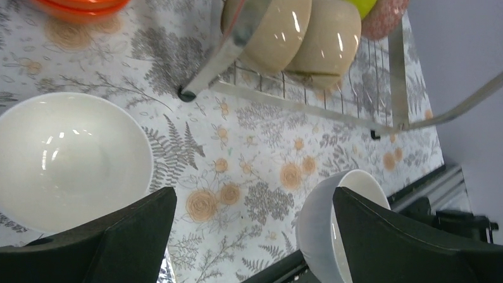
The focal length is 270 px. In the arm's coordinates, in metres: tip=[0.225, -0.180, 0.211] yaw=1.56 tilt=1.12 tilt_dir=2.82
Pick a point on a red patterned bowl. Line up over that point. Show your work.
Red patterned bowl: at (382, 19)
Going straight down, the gripper lands at: (165, 193)
Offset right in the picture ≈ 0.279 m
Offset up in the picture ≈ 0.263 m
Picture right, in the arm's axes = (cos(yaw), sin(yaw)) = (cos(1.56), sin(1.56)) = (0.011, 1.000)
Picture up, in the arm's axes = (-sin(yaw), cos(yaw)) = (-1.000, 0.011)
Move = offset right × picture right + offset up × picture up = 0.279 × (0.011, 1.000) + 0.263 × (-1.000, 0.011) = (-0.260, 0.282) m
Goal = tip + move = (0.225, -0.180) + (-0.260, 0.282) = (-0.035, 0.102) m
Distance to move = √((-0.260)² + 0.282²) = 0.384 m
Lined up already (within 0.02 m)? 0.384 ≥ 0.02, so no
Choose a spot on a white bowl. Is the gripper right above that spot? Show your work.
White bowl: at (71, 156)
Going straight down, the gripper lands at: (165, 193)
Offset right in the picture ≈ -0.095 m
Offset up in the picture ≈ 0.035 m
Picture right, in the arm's axes = (cos(yaw), sin(yaw)) = (cos(1.56), sin(1.56)) = (0.011, 1.000)
Picture up, in the arm's axes = (-sin(yaw), cos(yaw)) = (-1.000, 0.011)
Move = offset right × picture right + offset up × picture up = -0.095 × (0.011, 1.000) + 0.035 × (-1.000, 0.011) = (-0.036, -0.095) m
Goal = tip + move = (0.225, -0.180) + (-0.036, -0.095) = (0.189, -0.275) m
Distance to move = √((-0.036)² + (-0.095)²) = 0.102 m
Lined up (within 0.02 m)? 0.102 ≥ 0.02, so no
